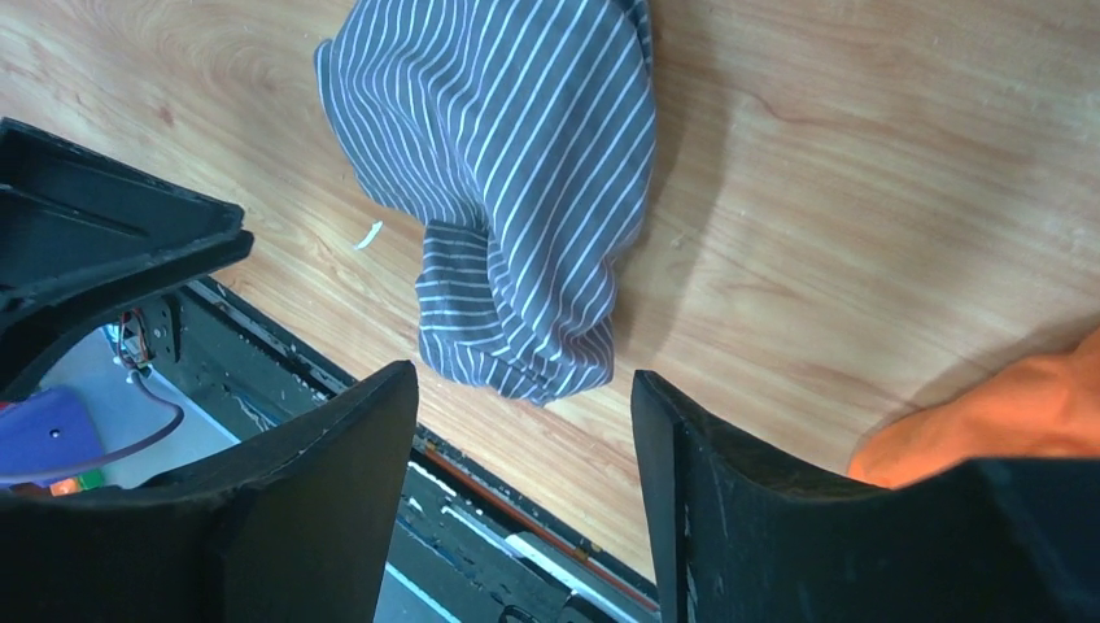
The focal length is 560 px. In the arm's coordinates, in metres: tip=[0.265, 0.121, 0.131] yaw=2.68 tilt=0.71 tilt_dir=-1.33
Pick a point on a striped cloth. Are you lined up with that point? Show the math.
Striped cloth: at (487, 94)
Spot straight below the gripper: (664, 266)
Offset right in the picture ≈ -0.042 m
Offset up in the picture ≈ 0.072 m
Picture right, in the arm's axes = (cos(yaw), sin(yaw)) = (cos(2.68), sin(2.68)) = (-0.895, 0.445)
Picture up, in the arm's axes = (-sin(yaw), cos(yaw)) = (-0.445, -0.895)
Move = offset right × picture right + offset up × picture up = -0.042 × (-0.895, 0.445) + 0.072 × (-0.445, -0.895) = (0.006, -0.083) m
Target = tip + move = (0.265, 0.121) + (0.006, -0.083) = (0.271, 0.038) m
Length of the move = √(0.006² + (-0.083)²) = 0.083 m
Lined up (within 0.02 m)? 0.083 ≥ 0.02, so no
